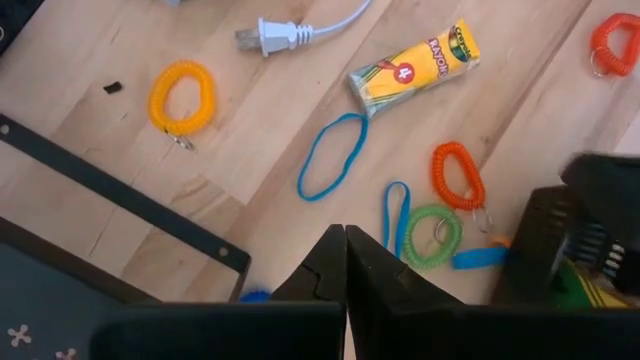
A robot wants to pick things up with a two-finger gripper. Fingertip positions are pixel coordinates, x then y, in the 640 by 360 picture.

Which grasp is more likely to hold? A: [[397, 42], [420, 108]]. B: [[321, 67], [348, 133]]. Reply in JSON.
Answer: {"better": "A", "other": "misses"}

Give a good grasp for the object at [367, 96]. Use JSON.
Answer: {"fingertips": [[390, 44], [419, 108]]}

